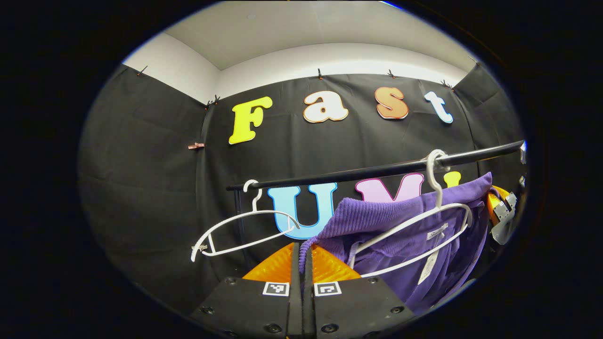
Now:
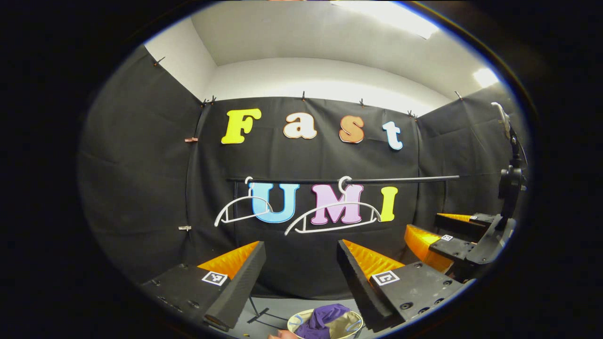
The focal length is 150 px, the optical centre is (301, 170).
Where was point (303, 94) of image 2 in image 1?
[319, 72]
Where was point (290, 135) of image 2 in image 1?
[313, 119]
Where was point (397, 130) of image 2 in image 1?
[441, 100]
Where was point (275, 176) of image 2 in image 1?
[300, 175]
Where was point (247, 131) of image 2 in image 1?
[257, 124]
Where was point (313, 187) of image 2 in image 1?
[358, 185]
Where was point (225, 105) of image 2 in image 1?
[230, 102]
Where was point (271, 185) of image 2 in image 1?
[298, 189]
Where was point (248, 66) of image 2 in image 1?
[252, 63]
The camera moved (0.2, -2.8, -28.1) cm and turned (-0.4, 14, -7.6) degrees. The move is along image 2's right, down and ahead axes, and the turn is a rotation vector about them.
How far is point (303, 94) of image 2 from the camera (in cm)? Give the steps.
In image 1: (319, 72)
Lens distortion: too large to triangulate
Depth ≈ 109.8 cm
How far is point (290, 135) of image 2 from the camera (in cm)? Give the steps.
In image 1: (313, 119)
Lens distortion: too large to triangulate
Depth ≈ 100.1 cm
